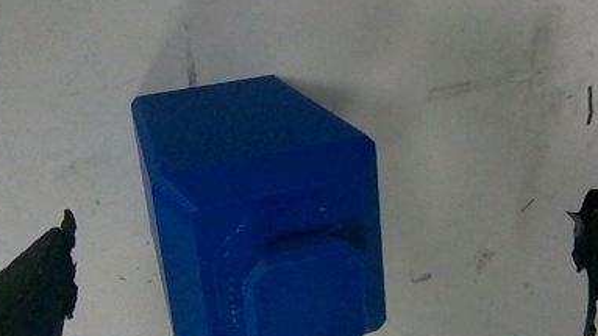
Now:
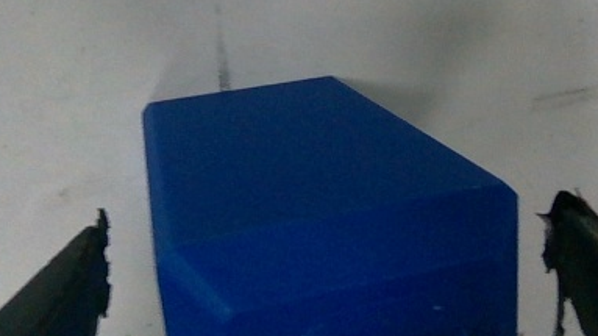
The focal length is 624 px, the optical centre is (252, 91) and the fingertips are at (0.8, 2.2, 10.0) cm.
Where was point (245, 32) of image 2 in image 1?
[208, 42]
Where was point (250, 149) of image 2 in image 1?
[211, 126]
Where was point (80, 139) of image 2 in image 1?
[85, 125]
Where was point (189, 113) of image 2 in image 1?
[166, 102]
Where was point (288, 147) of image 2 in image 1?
[236, 125]
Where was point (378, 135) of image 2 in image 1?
[299, 115]
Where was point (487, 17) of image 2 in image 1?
[391, 29]
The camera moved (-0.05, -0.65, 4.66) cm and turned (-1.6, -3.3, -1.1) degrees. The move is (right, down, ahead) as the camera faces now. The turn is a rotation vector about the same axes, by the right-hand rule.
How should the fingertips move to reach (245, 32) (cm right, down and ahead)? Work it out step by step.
Match in image 1: (208, 42)
Lens distortion: small
Corrected for the turn = (208, 42) rotated by (1.6, 3.3, 1.1) degrees = (245, 24)
Disparity in y = 24 - 32 = -8 px, too small to triangulate
Depth by eye ~ 13.7 cm
Right of the camera = (x - centre x) * depth / focal length = (245 - 252) * 13.7 / 624 = -0.2 cm
Down from the camera = (y - centre y) * depth / focal length = (32 - 91) * 13.7 / 624 = -1.3 cm
Offset = (right, down, depth) - fingertips = (-0.2, -1.3, 13.7) - (0.8, 2.2, 10.0) = (-1.0, -3.5, 3.7) cm
Would the fingertips close on that exact spot? no
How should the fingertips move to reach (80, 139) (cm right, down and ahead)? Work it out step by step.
Match in image 1: (85, 125)
Lens distortion: small
Corrected for the turn = (85, 125) rotated by (1.6, 3.3, 1.1) degrees = (123, 104)
Disparity in x = 123 - 80 = 43 px
Pixels from centre = 123 - 252 = -129 px
Depth = (focal length * move right - pixels from centre * move ahead) / disparity = (624 * (-0.05) - (-129) * 4.66) / 43 = (-31.2 - (-601.14)) / 43 = 569.94 / 43 = 13.3 cm
Right of the camera = (x - centre x) * depth / focal length = (80 - 252) * 13.3 / 624 = -3.7 cm
Down from the camera = (y - centre y) * depth / focal length = (139 - 91) * 13.3 / 624 = 1.0 cm
Offset = (right, down, depth) - fingertips = (-3.7, 1.0, 13.3) - (0.8, 2.2, 10.0) = (-4.5, -1.2, 3.3) cm
Would the fingertips close on that exact spot? no
